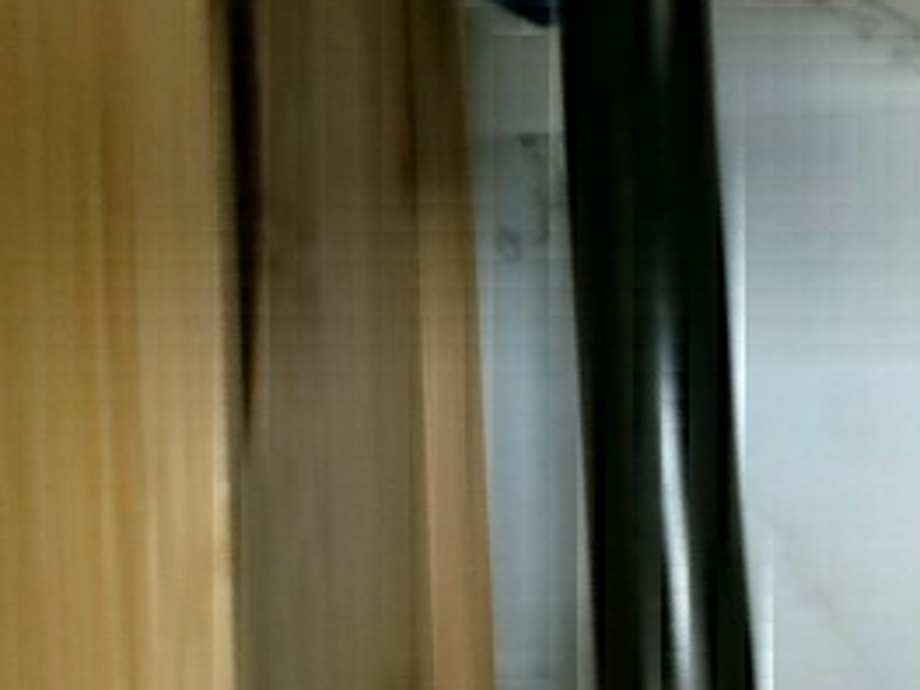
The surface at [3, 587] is 13.1 centimetres above the work surface.
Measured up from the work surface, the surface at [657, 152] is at 9.0 centimetres.
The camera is 22.8 centimetres above the work surface.
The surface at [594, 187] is 8.9 centimetres above the work surface.
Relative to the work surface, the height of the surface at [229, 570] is 13.0 centimetres.
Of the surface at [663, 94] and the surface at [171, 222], the surface at [663, 94] is lower.
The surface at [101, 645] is 13.1 centimetres above the work surface.
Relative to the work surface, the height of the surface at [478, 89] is 0.0 centimetres.
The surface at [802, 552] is 0.0 centimetres above the work surface.
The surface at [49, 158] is 13.1 centimetres above the work surface.
